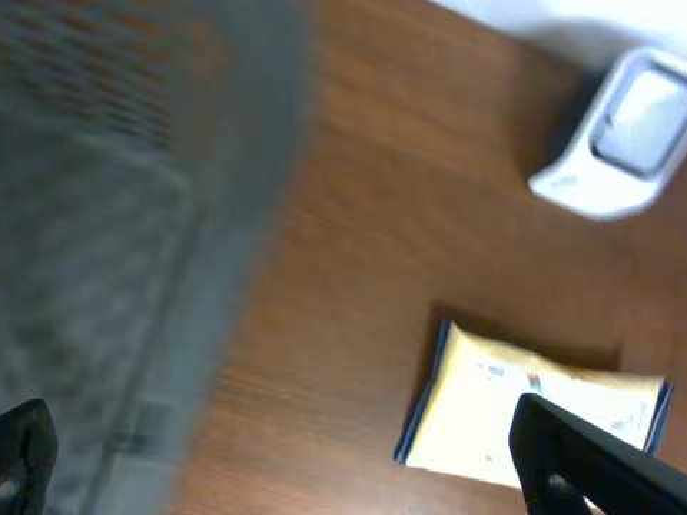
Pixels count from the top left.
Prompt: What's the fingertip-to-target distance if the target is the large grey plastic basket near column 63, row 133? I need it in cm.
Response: 35.6

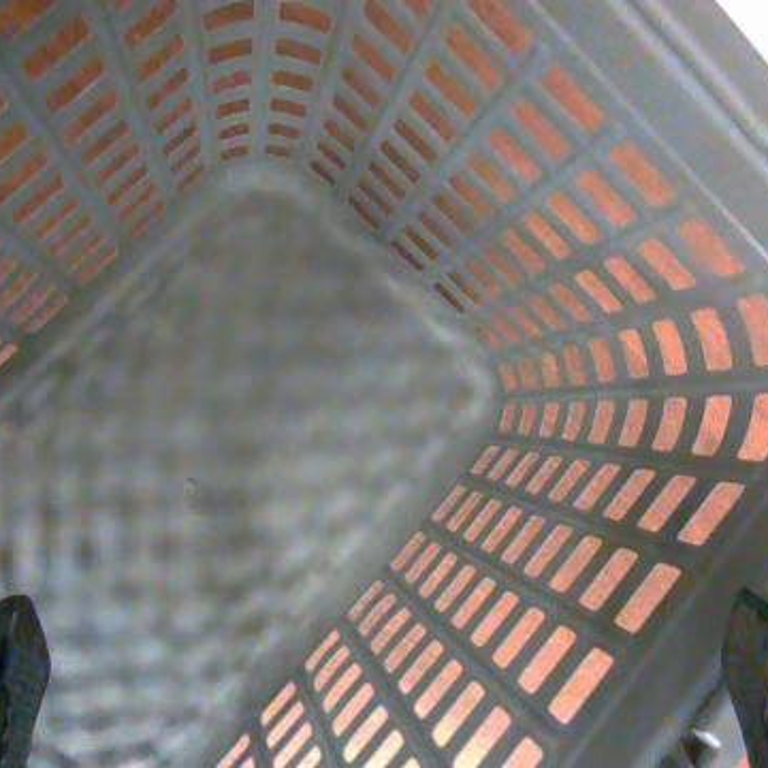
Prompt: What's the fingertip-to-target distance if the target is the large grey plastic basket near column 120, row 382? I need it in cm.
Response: 33.4

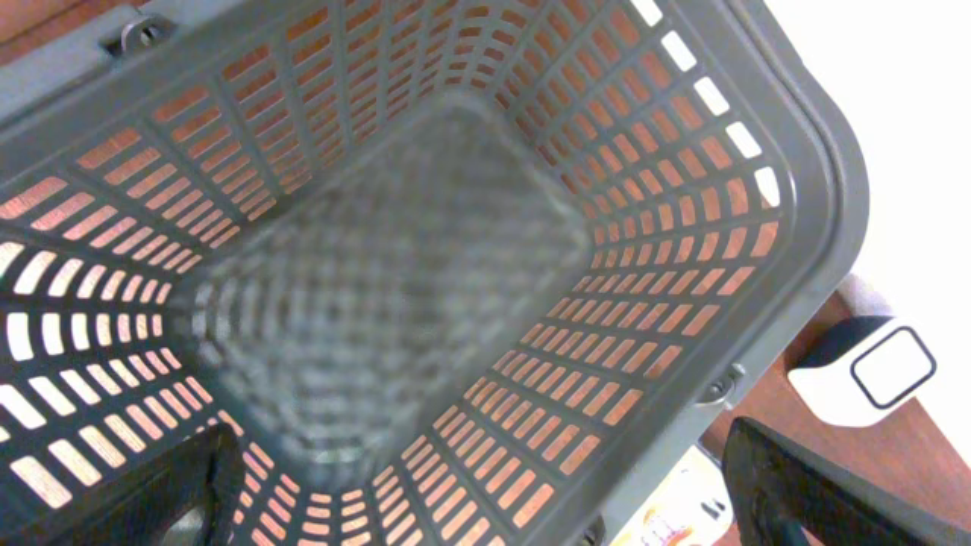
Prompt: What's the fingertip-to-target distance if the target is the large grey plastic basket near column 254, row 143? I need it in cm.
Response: 28.2

